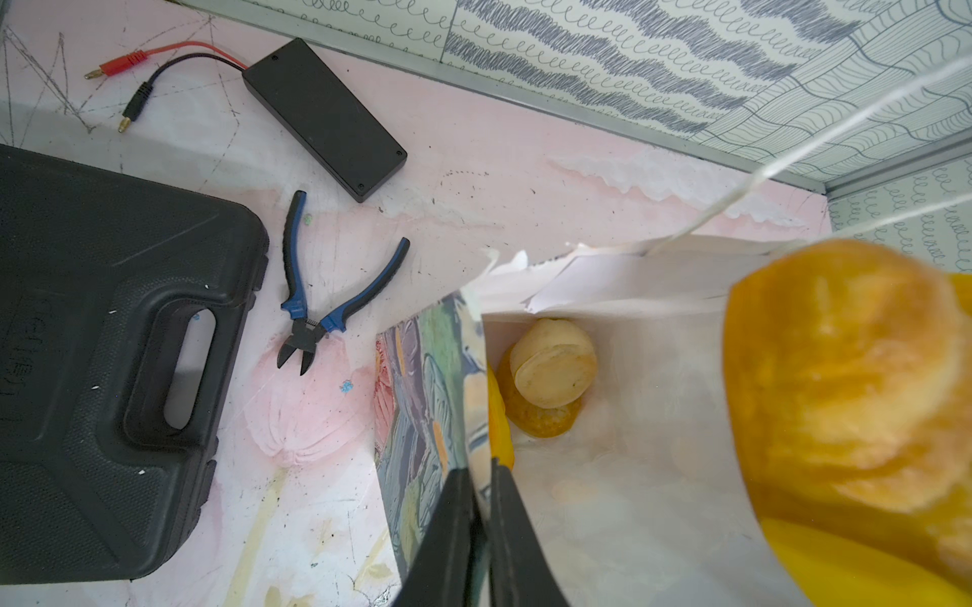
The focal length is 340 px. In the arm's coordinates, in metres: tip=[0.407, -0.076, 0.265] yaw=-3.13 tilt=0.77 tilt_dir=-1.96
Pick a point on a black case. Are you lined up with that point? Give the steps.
Black case: at (123, 251)
Spot straight below the gripper: (479, 488)
Offset right in the picture ≈ -0.179 m
Offset up in the picture ≈ 0.104 m
Picture right, in the arm's axes = (cos(yaw), sin(yaw)) = (cos(-3.13), sin(-3.13)) = (-1.000, -0.012)
Picture up, in the arm's axes = (-sin(yaw), cos(yaw)) = (0.012, -1.000)
Move = offset right · picture right + offset up · picture up = -0.179 · (-1.000, -0.012) + 0.104 · (0.012, -1.000) = (0.180, -0.102) m
Goal = tip + move = (0.407, -0.076) + (0.180, -0.102) = (0.587, -0.178) m
Distance to move = √(0.180² + (-0.102)²) = 0.207 m
Lined up (within 0.02 m)? 0.207 ≥ 0.02, so no
